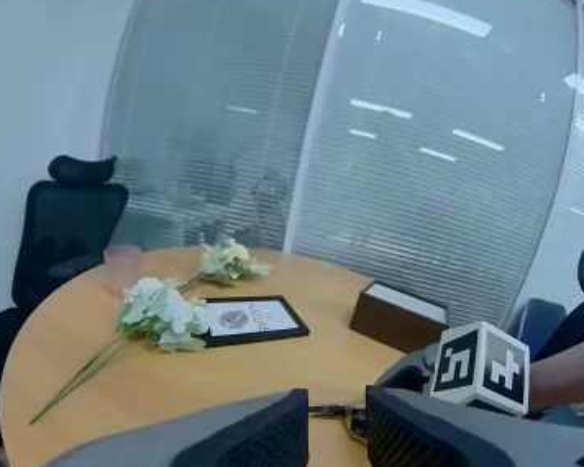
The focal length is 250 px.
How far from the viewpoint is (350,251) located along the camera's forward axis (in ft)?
3.230

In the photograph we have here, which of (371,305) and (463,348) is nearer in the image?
(463,348)

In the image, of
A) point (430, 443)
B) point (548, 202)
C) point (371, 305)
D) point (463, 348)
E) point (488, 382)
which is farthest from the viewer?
point (548, 202)

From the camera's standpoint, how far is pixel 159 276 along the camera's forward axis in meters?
0.604

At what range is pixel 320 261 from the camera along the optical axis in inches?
38.95

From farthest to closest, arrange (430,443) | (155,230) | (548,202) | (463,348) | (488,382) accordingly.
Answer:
(155,230) → (548,202) → (463,348) → (488,382) → (430,443)

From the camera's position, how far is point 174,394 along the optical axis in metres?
0.282

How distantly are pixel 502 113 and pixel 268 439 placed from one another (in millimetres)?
1237

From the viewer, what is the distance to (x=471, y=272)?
88.8cm

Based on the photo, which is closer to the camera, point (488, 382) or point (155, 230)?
point (488, 382)

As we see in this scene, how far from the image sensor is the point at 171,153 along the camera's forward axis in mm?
1091

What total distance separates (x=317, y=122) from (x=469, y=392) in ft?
3.196

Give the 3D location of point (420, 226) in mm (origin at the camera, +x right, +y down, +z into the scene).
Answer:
(511, -36, 911)

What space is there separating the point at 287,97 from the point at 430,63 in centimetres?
58.1

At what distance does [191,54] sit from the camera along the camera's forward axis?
3.281 ft

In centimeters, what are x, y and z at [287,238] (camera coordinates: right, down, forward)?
(-1.7, 1.9, 101.7)

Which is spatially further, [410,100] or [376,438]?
[410,100]

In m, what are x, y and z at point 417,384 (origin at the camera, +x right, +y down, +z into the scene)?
(0.153, 0.187, 0.248)

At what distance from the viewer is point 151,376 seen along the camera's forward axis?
0.302 metres

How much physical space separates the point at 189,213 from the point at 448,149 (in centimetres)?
112.8

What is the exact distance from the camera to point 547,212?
2.507 feet

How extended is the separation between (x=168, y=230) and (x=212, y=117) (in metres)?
0.552

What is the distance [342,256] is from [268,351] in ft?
2.130
